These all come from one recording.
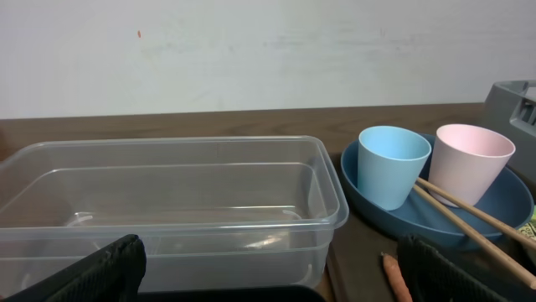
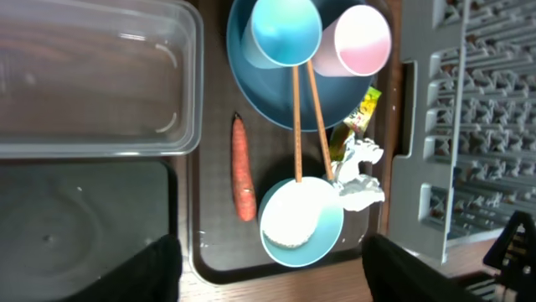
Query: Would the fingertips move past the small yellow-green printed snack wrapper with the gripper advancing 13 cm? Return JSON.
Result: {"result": false}
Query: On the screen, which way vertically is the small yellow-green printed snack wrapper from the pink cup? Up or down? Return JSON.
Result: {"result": "down"}
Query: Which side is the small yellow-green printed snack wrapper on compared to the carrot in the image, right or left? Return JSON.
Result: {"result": "right"}
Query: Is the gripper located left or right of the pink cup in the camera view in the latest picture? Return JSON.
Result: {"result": "left"}
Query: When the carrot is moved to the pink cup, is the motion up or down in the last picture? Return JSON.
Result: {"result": "up"}
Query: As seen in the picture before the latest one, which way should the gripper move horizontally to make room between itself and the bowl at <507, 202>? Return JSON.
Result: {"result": "left"}
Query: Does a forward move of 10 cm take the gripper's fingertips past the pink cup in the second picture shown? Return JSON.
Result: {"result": false}
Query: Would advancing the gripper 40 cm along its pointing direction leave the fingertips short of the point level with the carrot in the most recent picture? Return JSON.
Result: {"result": false}
